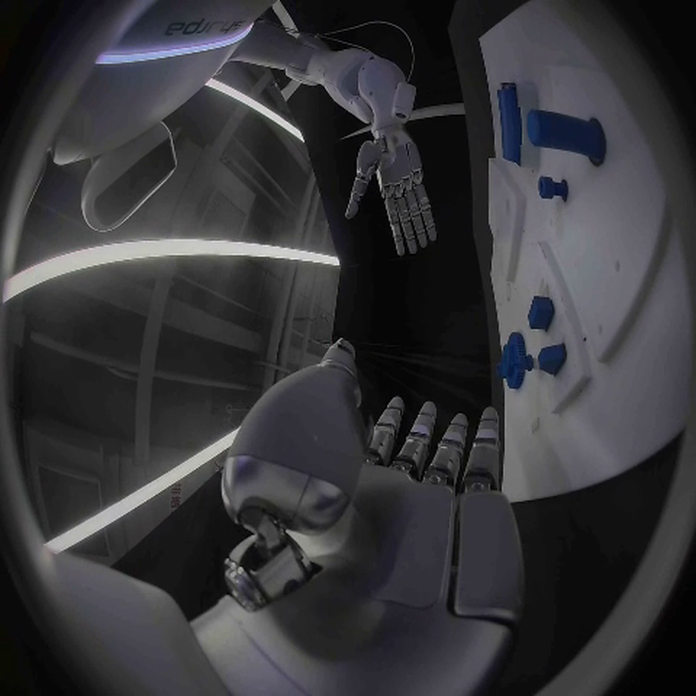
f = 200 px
**the depth at the spot at (525, 363)?
[A] 5.2 inches [B] 3.6 inches [C] 7.3 inches**
A

